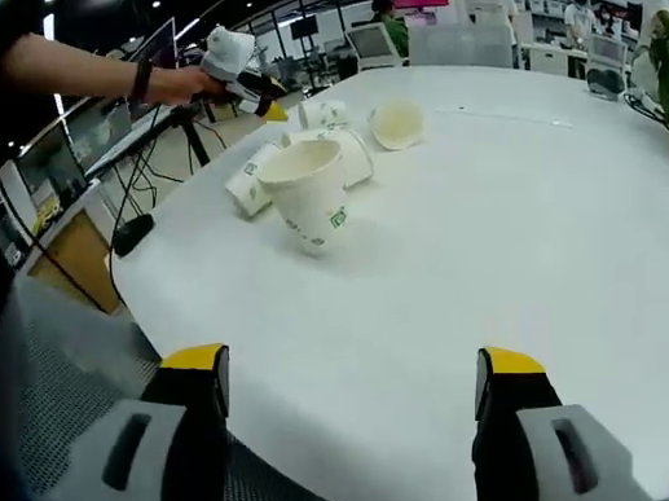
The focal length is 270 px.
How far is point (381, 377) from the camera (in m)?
0.15
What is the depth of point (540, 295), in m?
0.17
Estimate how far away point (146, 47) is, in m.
0.50
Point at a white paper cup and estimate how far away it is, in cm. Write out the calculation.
Position in the image: (396, 122)
Edge pixels: (370, 125), (422, 125)
Apparent size = 422 - 370 = 52 px
Physical size: about 7.7 cm
Distance = focal length * physical size / apparent size = 270 * 7.7 / 52 = 40.0 cm
